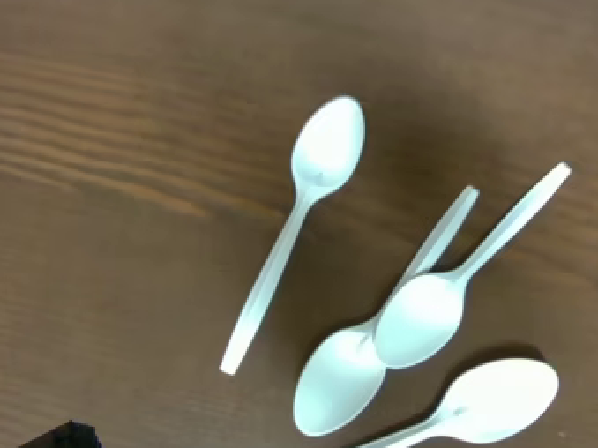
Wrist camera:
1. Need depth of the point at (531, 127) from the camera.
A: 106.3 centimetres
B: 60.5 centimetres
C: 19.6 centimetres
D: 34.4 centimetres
D
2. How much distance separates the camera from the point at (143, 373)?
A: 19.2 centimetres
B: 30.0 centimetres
B
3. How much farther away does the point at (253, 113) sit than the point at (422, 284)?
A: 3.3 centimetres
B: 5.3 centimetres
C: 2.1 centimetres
B
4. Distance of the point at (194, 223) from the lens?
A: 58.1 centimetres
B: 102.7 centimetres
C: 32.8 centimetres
C
